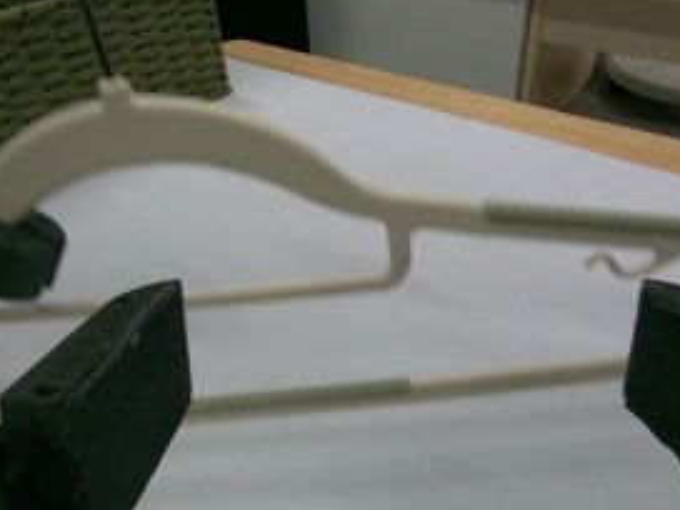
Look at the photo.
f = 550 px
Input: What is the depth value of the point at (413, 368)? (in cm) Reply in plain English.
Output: From the lens, the point at (413, 368) is about 26.1 centimetres away.
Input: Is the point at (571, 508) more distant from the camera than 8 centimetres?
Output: Yes.
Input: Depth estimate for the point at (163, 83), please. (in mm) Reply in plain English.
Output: The point at (163, 83) appears at a camera distance of 487 millimetres.
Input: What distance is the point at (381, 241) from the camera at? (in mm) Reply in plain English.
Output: Along the camera's viewing axis, the point at (381, 241) is 343 millimetres out.
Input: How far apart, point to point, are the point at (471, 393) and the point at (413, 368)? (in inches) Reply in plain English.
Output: Measured in 3D, the distance from the point at (471, 393) to the point at (413, 368) is 1.2 inches.
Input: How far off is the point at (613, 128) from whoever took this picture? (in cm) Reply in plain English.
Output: The depth of the point at (613, 128) is 47.4 centimetres.
